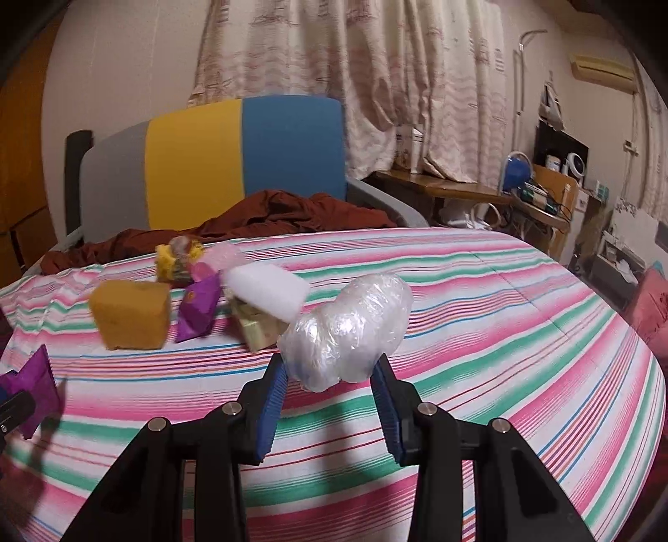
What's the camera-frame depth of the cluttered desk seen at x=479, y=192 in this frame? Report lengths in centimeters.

81.6 cm.

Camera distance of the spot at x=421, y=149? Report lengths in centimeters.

95.3 cm.

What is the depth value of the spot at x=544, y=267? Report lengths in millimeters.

347 mm.

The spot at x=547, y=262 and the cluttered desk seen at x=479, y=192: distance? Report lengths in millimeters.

577 mm.

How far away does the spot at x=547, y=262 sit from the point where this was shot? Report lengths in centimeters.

36.8 cm.

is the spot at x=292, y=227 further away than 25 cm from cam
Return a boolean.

True

